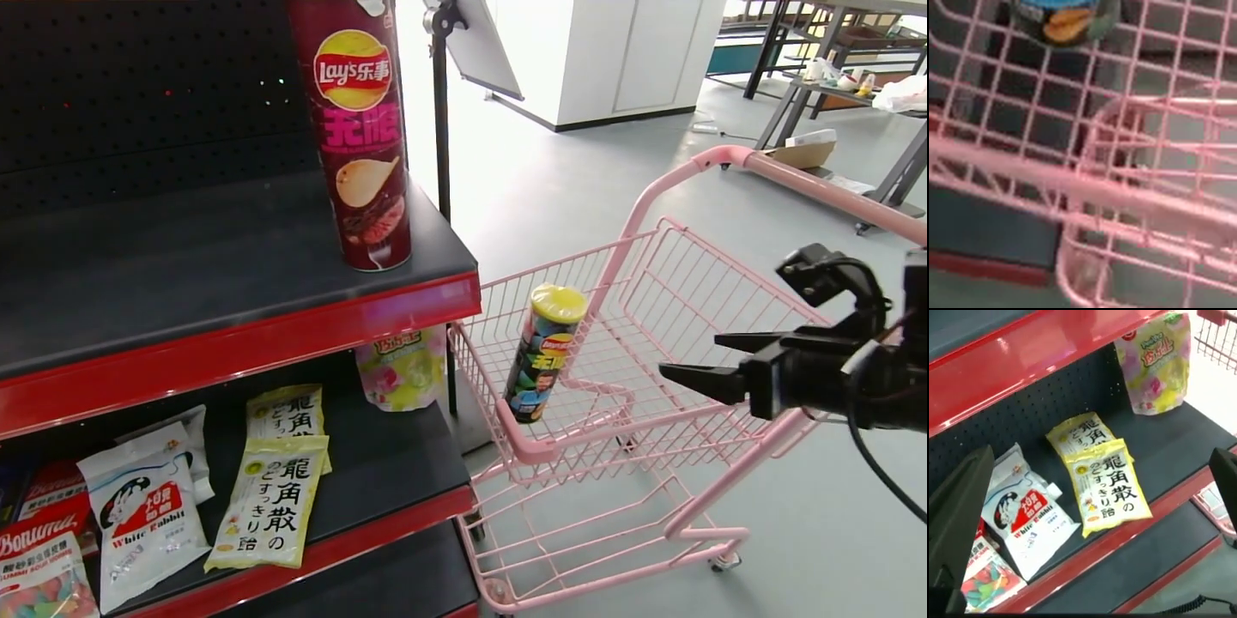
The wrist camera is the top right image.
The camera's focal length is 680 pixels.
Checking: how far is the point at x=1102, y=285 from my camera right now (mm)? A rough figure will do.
891 mm
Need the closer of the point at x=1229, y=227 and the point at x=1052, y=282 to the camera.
The point at x=1229, y=227
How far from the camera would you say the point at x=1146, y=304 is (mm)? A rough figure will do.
936 mm
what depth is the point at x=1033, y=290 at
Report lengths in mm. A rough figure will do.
985 mm
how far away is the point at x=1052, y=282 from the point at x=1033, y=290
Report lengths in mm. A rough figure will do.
108 mm
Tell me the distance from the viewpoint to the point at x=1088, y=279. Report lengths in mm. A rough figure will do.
883 mm
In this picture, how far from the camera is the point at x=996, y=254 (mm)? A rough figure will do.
879 mm
